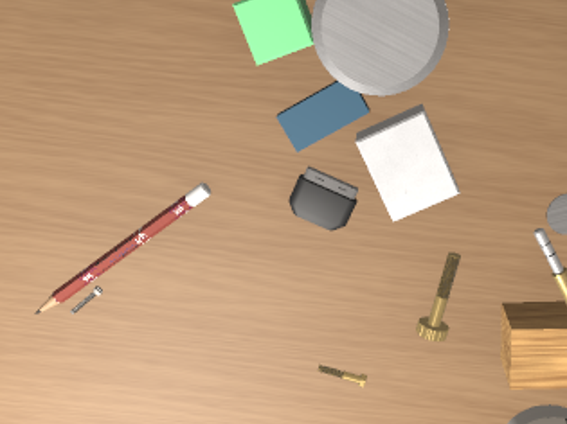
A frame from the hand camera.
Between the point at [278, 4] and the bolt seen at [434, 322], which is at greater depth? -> Checking the point at [278, 4] against the bolt seen at [434, 322], the farther from the camera turns out to be the bolt seen at [434, 322].
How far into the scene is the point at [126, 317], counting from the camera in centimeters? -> The point at [126, 317] sits 49.8 cm from the camera.
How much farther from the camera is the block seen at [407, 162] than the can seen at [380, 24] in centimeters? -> The depth of the block seen at [407, 162] exceeds that of the can seen at [380, 24] by 12.3 cm.
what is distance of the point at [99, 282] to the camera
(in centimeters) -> The point at [99, 282] sits 49.3 cm from the camera.
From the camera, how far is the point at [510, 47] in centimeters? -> From the lens, the point at [510, 47] is about 42.2 cm away.
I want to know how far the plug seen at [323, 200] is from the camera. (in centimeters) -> The camera sees the plug seen at [323, 200] at a depth of 44.9 cm.
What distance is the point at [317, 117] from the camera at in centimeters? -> In this image, the depth of the point at [317, 117] is roughly 43.4 cm.
